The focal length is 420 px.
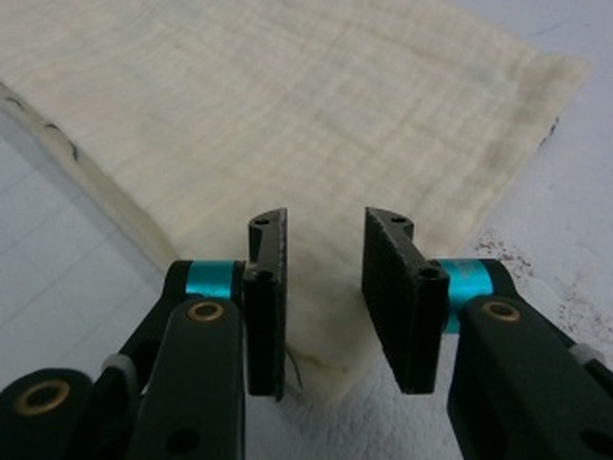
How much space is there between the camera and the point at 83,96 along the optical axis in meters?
0.149

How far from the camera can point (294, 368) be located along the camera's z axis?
0.100 metres

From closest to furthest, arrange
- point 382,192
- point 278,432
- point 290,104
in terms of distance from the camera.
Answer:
point 278,432
point 382,192
point 290,104

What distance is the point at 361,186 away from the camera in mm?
134

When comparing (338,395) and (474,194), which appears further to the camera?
(474,194)

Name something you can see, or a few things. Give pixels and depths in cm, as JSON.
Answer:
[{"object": "cloth", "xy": [261, 106], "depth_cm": 15.2}]

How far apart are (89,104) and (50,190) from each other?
38 millimetres

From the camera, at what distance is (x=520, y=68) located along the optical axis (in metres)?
0.153

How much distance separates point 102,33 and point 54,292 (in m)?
0.113

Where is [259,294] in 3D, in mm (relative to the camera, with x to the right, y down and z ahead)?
(-8, 11, 70)

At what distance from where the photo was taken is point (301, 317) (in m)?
0.094

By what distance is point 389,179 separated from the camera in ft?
0.446

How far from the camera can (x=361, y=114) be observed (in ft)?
0.493

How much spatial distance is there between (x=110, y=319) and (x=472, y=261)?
93 mm

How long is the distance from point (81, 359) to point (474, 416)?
9.5cm

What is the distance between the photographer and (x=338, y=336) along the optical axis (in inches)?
3.66

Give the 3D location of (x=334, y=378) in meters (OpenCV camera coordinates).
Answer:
(0.007, 0.037, 0.104)

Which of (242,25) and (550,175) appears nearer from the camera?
(550,175)
